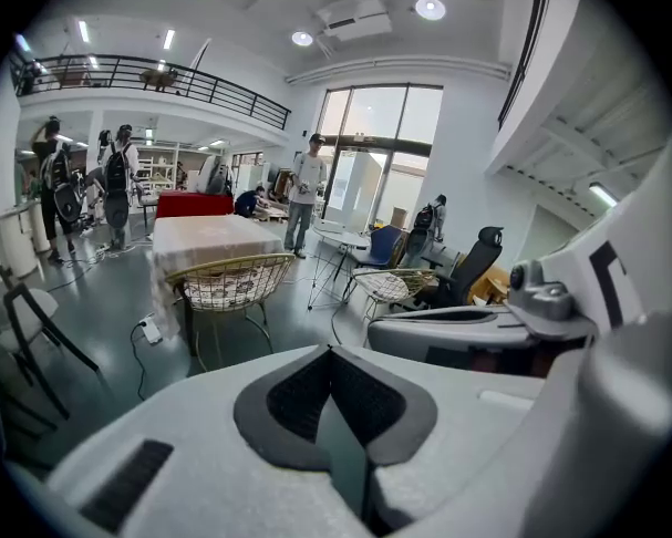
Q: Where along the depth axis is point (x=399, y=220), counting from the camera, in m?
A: 3.454m
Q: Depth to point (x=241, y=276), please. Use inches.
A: 32.0in
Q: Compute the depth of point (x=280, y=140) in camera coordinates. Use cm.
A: 426.0cm
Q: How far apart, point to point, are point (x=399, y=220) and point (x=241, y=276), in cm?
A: 341.9cm
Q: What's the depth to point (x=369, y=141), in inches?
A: 140.4in
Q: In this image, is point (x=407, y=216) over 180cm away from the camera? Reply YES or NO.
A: YES
